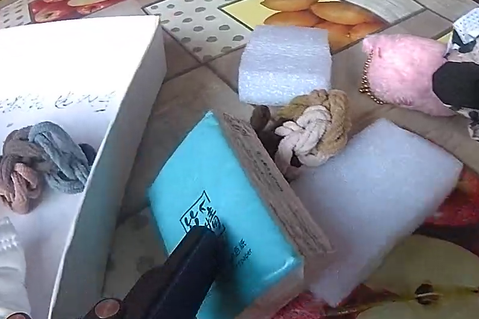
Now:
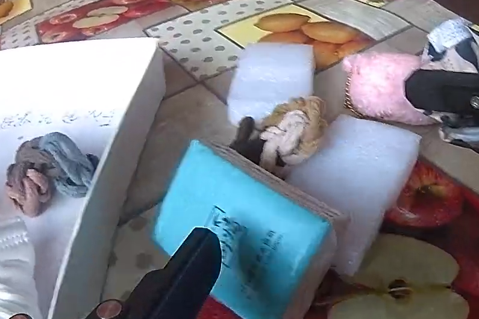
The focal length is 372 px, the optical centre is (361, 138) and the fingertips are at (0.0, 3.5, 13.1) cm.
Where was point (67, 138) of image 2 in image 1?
[58, 127]
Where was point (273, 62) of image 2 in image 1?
[285, 45]
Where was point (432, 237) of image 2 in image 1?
[457, 237]
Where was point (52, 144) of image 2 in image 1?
[42, 135]
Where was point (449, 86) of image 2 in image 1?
out of view
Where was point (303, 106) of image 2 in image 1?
[326, 101]
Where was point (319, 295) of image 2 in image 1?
[342, 303]
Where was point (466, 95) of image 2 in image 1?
out of view
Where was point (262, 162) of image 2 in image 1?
[276, 159]
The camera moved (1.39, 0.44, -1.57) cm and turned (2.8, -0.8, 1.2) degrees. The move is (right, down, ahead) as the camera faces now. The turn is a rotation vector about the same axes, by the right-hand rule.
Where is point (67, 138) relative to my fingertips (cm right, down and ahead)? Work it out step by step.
Match in image 1: (58, 127)
Lens distortion: large, but it has little effect on this depth
With the camera's turn undone = (58, 127) rotated by (-2.8, 0.8, -1.2) degrees = (67, 151)
Parallax in y = 151 - 138 = 13 px
Pixels from centre = 151 - 138 = 13 px
Depth = (focal length × move down - pixels from centre × move ahead) / parallax = (372 × 0.44 - 13 × (-1.57)) / 13 = (163.68 - (-20.41)) / 13 = 184.09 / 13 = 14.2 cm
Right of the camera ≈ -14.6 cm
Down from the camera ≈ 0.0 cm
From the fingertips = (right, down, depth) - fingertips = (-14.6, 0.0, 14.2) - (0.0, 3.5, 13.1) = (-14.6, -3.5, 1.1) cm
Would the fingertips close on that exact spot? no
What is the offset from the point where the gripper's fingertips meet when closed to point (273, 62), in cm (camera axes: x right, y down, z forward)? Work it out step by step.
Match in image 1: (285, 45)
Lens distortion: small
With the camera's turn undone = (285, 45) rotated by (-2.8, 0.8, -1.2) degrees = (289, 66)
Parallax in x = 289 - 273 = 16 px
Pixels from centre = 289 - 361 = -72 px
Depth = (focal length × move right - pixels from centre × move ahead) / parallax = (372 × 1.39 - (-72) × (-1.57)) / 16 = (517.08 - 113.04) / 16 = 404.04 / 16 = 25.3 cm
Right of the camera ≈ -6.1 cm
Down from the camera ≈ -5.4 cm
From the fingertips = (right, down, depth) - fingertips = (-6.1, -5.4, 25.3) - (0.0, 3.5, 13.1) = (-6.1, -8.9, 12.2) cm
Would the fingertips close on that exact spot? no
